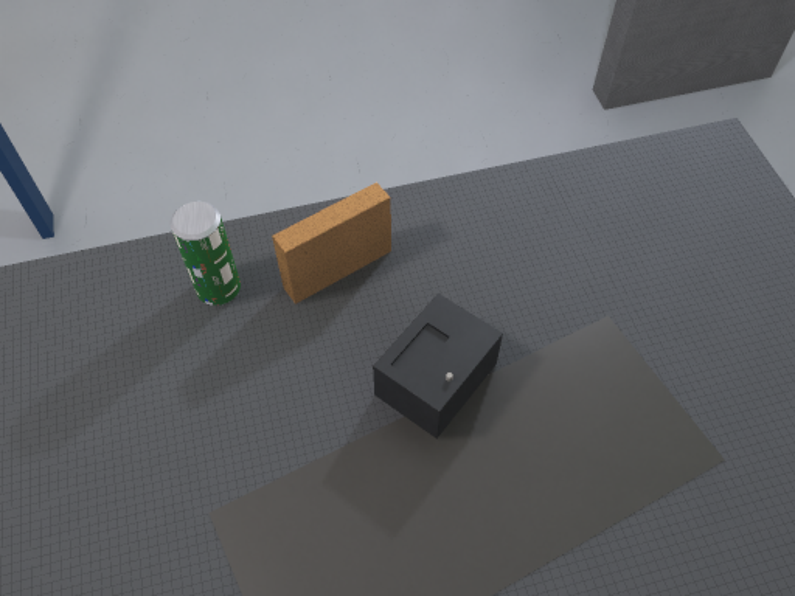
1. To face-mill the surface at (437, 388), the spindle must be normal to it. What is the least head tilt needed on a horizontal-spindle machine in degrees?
Approximately 90 degrees.
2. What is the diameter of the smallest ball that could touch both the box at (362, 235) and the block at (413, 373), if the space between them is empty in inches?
Approximately 4.6 in.
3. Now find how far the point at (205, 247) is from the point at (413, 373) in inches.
Approximately 10.1 in.
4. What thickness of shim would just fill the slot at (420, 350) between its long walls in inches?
Approximately 1.2 in.
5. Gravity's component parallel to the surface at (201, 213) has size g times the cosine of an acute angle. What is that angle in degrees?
Approximately 90 degrees.
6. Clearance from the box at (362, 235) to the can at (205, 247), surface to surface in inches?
Approximately 2.0 in.
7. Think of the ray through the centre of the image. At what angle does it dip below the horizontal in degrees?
Approximately 57 degrees.
